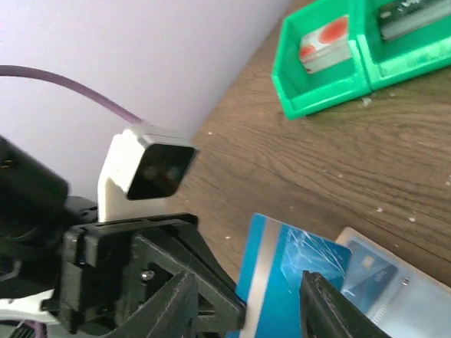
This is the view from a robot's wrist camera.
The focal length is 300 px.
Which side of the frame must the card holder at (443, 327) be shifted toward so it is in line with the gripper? left
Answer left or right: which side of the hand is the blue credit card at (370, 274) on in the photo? right
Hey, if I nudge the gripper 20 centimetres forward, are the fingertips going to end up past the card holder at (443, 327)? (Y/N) Y
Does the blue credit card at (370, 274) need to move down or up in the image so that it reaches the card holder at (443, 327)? down
